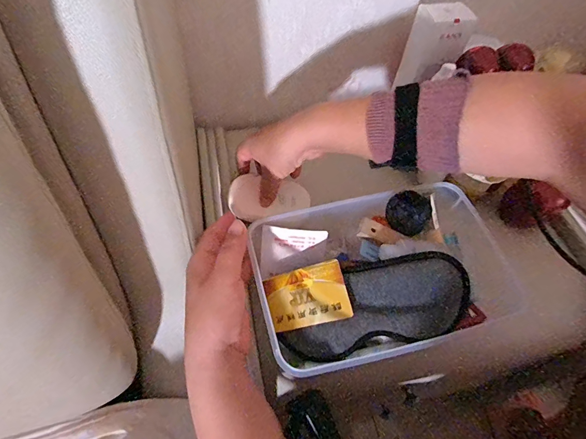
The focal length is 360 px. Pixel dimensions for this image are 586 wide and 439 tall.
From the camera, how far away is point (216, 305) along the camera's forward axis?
11.30 inches

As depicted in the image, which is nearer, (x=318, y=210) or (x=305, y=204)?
(x=318, y=210)

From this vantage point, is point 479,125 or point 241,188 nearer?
point 479,125

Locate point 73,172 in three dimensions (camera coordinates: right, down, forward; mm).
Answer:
(-179, -38, 278)

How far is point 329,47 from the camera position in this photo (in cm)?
52.0

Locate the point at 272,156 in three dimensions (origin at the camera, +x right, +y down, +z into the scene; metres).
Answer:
(-0.022, -0.068, 0.387)

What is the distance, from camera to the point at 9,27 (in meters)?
0.21

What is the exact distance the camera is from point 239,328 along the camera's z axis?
0.30 metres

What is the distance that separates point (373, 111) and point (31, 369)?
1.292ft

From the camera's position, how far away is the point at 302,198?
1.562 feet

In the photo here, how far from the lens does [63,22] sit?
20.4 cm

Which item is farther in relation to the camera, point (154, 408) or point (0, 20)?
point (154, 408)

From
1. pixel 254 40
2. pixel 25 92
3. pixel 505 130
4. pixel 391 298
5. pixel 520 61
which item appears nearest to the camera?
pixel 25 92

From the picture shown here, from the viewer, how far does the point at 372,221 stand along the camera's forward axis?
0.38 meters

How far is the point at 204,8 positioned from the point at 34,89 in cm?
27.1

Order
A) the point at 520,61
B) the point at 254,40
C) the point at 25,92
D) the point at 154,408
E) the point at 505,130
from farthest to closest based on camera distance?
the point at 254,40 → the point at 520,61 → the point at 154,408 → the point at 505,130 → the point at 25,92

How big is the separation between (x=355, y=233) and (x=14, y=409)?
14.47 inches

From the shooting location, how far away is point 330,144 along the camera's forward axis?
14.56 inches

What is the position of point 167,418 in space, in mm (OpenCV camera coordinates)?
(-136, 215, 375)

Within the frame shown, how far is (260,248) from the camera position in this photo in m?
0.38

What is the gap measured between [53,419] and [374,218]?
1.223ft

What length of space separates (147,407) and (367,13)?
555 millimetres

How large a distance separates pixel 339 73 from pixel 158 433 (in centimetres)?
53.3
